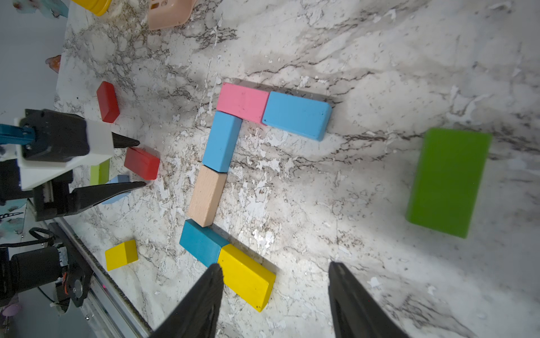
Q1. I need the actual distance from pixel 110,306 to pixel 339,124, not the on-screen one. Answer in inches. Just the number.
A1. 16.9

Q2. I need the actual distance from the spare red block at 142,163 to pixel 150,226, not the on-screen one. Answer in inches. Just the number.
A2. 3.4

Q3. I need the actual distance from the green block at 448,181 to pixel 74,53, not the on-screen one. Answer in inches. Just the number.
A3. 26.7

